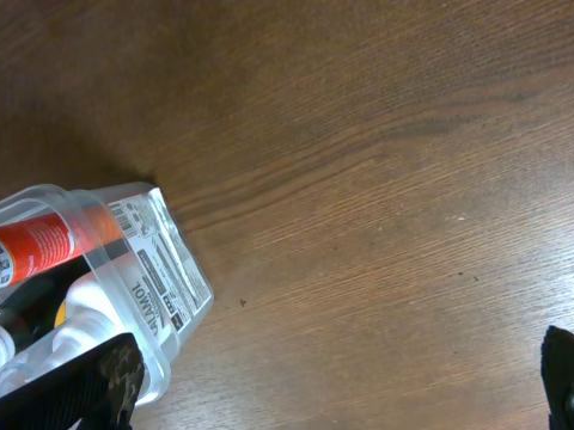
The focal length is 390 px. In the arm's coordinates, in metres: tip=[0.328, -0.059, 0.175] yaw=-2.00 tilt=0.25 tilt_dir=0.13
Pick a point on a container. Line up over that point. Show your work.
Container: pixel (160, 305)
Spot straight below the gripper: (362, 206)
Offset right in the picture: about -0.117 m
Offset up in the picture: about -0.051 m
Picture right, in the arm's axes = (cos(yaw), sin(yaw)) = (cos(-2.00), sin(-2.00)) = (-0.416, -0.909)
Picture up, in the arm's axes = (-sin(yaw), cos(yaw)) = (0.909, -0.416)
Move = offset right * picture right + offset up * picture up = -0.117 * (-0.416, -0.909) + (-0.051) * (0.909, -0.416) = (0.002, 0.128) m
Target = tip + move = (0.328, -0.059) + (0.002, 0.128) = (0.330, 0.069) m
Length of the move = sqrt(0.002^2 + 0.128^2) = 0.128 m
Lined up to begin with (within 0.02 m)? 0.128 >= 0.02, so no
